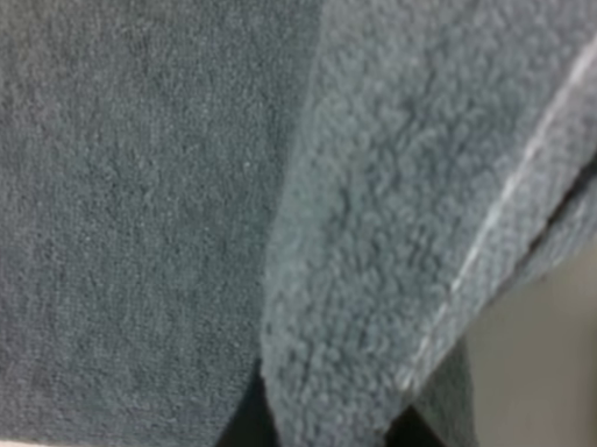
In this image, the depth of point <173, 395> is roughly 22 cm.
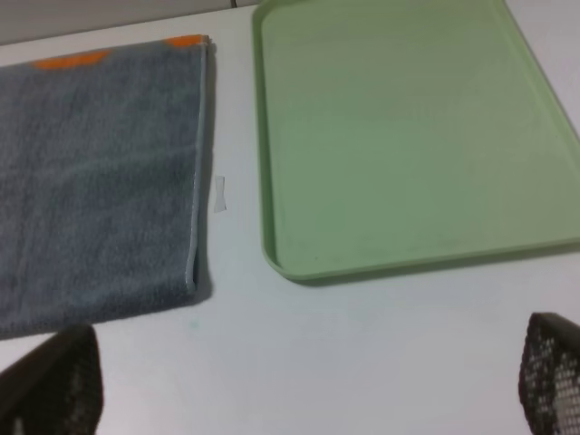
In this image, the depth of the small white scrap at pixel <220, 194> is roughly 49 cm.
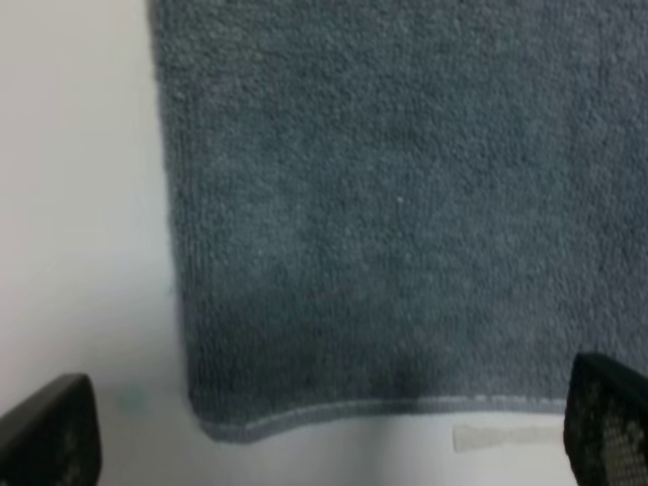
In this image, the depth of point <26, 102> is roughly 15 cm.
